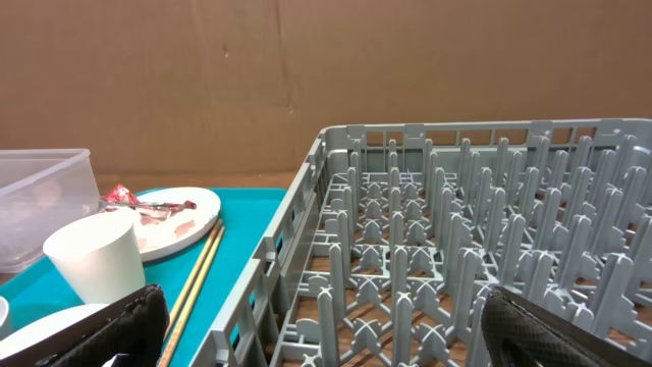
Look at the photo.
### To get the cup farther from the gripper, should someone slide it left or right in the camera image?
Left.

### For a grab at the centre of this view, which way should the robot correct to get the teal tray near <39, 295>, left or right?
Left.

